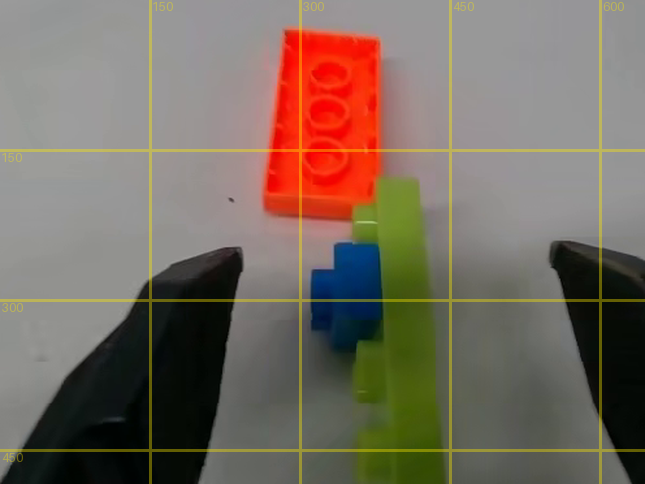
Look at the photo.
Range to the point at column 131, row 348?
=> approx. 2.7in
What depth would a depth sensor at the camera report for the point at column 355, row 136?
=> approx. 6.0in
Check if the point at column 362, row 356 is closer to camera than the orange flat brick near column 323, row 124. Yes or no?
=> yes
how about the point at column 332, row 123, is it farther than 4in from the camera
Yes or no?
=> yes
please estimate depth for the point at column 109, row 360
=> approx. 2.6in
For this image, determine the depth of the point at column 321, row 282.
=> approx. 4.8in
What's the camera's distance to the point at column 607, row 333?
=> approx. 3.1in
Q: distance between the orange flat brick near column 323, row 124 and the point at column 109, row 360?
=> approx. 4.0in
